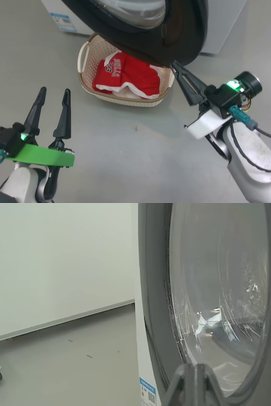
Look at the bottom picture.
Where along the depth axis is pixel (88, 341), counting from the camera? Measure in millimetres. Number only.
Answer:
1137
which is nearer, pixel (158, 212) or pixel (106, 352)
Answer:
pixel (158, 212)
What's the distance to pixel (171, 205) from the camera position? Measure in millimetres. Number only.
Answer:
390
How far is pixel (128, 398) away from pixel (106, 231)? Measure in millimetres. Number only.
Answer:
647
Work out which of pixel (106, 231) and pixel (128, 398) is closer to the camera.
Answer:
pixel (128, 398)
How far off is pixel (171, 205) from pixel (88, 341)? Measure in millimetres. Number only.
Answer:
825
